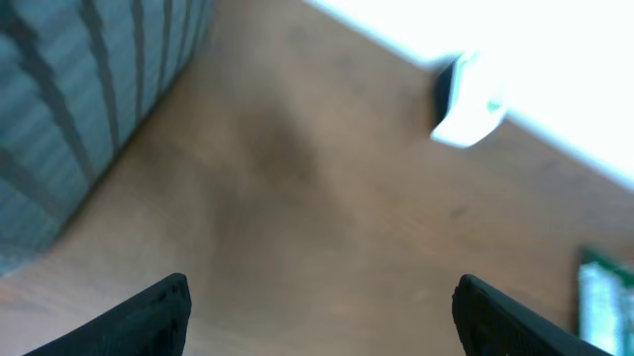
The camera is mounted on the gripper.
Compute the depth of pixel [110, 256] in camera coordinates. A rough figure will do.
It's about 12 in away.

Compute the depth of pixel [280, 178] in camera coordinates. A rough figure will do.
It's about 16 in away.

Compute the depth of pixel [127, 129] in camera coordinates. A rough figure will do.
It's about 12 in away.

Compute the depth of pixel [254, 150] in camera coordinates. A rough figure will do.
It's about 16 in away.

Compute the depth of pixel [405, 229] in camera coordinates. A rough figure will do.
It's about 18 in away.

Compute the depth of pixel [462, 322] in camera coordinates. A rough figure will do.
It's about 4 in away.

